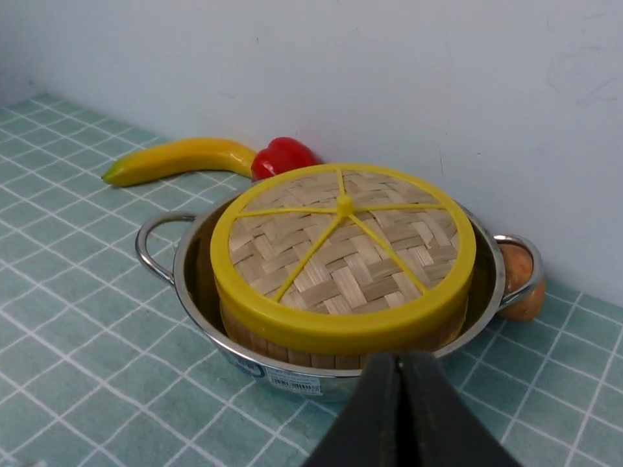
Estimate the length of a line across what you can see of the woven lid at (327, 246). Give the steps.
True span ≈ 21.9 cm
Edge pixels: (212, 254), (473, 237)
Span in the image = √((473 - 212)² + (254 - 237)²) = 262 px
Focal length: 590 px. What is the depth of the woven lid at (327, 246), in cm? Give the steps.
Depth = focal length · true span / span in the image = 590 · 21.9 / 262 = 49.3 cm
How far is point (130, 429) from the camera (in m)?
0.448
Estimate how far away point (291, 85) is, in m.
0.637
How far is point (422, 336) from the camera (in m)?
0.449
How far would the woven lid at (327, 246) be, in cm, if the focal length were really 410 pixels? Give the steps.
Depth = focal length · true span / span in the image = 410 · 21.9 / 262 = 34.3 cm
